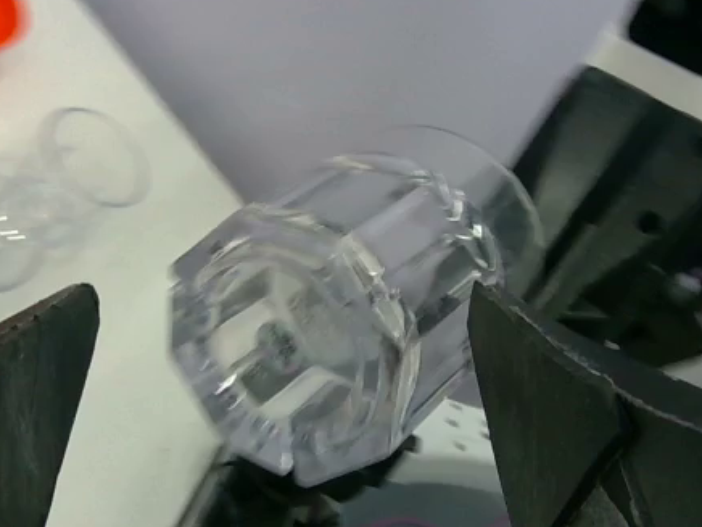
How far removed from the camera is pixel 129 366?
0.49m

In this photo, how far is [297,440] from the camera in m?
0.17

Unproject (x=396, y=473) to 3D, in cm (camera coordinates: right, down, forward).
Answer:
(3.3, 15.5, 47.9)

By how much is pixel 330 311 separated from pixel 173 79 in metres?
0.62

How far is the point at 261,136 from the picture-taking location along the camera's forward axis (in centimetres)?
71.7

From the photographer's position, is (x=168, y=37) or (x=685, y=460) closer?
(x=685, y=460)

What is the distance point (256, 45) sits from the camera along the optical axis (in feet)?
2.18

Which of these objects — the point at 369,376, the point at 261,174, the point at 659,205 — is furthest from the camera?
the point at 261,174

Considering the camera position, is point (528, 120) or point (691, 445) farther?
point (528, 120)

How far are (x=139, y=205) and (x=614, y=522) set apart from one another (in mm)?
551

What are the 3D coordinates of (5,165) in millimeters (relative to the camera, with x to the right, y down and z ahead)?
(-272, -77, 473)

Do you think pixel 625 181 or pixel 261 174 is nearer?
pixel 625 181

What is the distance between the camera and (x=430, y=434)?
0.48m

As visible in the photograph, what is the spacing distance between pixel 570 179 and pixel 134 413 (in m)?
0.38

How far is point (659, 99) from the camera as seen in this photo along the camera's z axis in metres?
0.23

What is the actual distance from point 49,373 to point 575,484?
9.4cm

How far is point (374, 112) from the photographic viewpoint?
2.218 ft

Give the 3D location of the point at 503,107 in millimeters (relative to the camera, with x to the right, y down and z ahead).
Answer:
(155, -160, 645)

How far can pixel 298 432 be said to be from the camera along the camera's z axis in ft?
0.54

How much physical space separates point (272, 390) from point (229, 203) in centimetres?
55.0

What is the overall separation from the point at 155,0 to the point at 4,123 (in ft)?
0.83

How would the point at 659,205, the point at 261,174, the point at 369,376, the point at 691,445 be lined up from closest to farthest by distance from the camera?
the point at 691,445, the point at 369,376, the point at 659,205, the point at 261,174

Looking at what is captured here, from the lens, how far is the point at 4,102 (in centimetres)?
49.5
